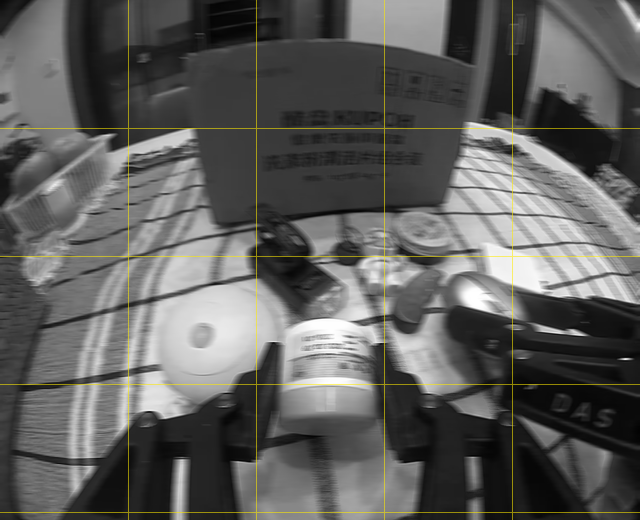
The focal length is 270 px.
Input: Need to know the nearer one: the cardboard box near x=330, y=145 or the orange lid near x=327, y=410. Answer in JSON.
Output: {"result": "orange lid"}
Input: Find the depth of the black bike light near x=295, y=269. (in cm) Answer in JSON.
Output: {"result_cm": 16.5}
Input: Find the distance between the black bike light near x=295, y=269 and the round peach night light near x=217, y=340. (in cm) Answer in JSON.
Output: {"result_cm": 6.6}
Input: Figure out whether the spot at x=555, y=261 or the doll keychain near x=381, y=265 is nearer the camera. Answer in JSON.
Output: {"result": "doll keychain near x=381, y=265"}
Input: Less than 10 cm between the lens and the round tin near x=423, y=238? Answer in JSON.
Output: {"result": false}
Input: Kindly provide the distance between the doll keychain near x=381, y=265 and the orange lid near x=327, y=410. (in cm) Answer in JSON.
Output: {"result_cm": 11.2}
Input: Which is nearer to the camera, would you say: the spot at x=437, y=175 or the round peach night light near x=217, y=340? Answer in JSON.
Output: {"result": "round peach night light near x=217, y=340"}
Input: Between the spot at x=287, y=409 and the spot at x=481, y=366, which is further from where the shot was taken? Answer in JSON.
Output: {"result": "spot at x=481, y=366"}
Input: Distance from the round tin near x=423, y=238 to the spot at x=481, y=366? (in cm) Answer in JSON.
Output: {"result_cm": 10.1}
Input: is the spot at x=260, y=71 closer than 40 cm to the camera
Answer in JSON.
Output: {"result": true}
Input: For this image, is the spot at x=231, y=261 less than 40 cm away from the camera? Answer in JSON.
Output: {"result": true}
